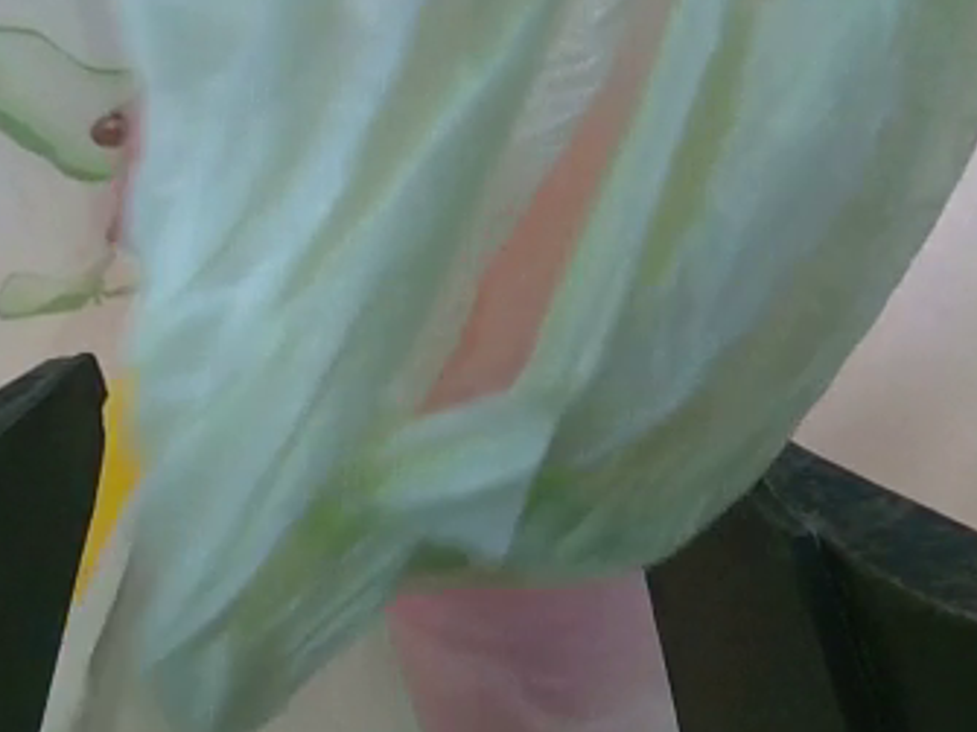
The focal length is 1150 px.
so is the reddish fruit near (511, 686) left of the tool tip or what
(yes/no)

No.

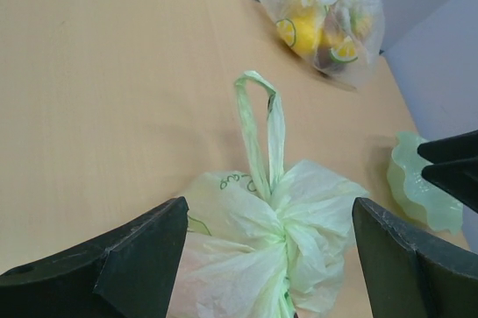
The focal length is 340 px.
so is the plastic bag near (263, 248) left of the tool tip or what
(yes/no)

Yes.

